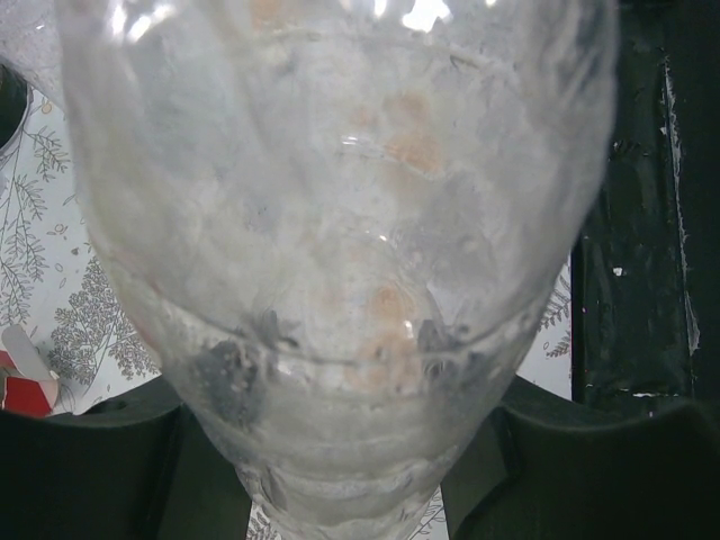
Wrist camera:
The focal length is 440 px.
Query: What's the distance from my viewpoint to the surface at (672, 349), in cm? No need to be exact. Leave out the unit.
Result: 27
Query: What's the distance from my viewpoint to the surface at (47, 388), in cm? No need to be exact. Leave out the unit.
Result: 28
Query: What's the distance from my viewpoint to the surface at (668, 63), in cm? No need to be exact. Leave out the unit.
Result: 32
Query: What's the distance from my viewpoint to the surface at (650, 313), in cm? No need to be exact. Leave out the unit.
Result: 28
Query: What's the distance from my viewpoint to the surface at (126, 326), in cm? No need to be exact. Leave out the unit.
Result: 29
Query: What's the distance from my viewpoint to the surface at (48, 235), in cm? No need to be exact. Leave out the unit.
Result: 32
